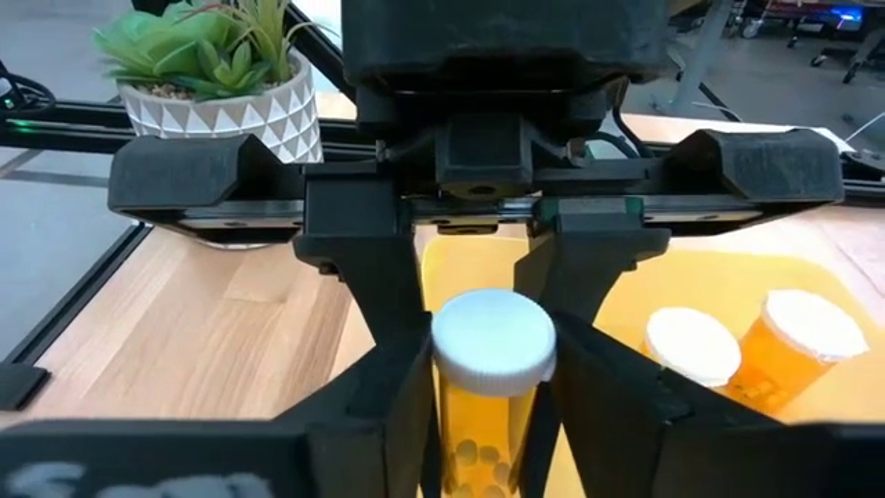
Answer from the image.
Query: Horizontal and vertical move so the jaws point at the white-capped amber medicine bottle at [804, 336] in cm? Just the number. Count right and down as positive.
Result: (+18, +7)
Query: Along the gripper's forward direction, how far do the fingertips have left to the white-capped amber medicine bottle at [804, 336] in cm? Just the number.
Result: 11
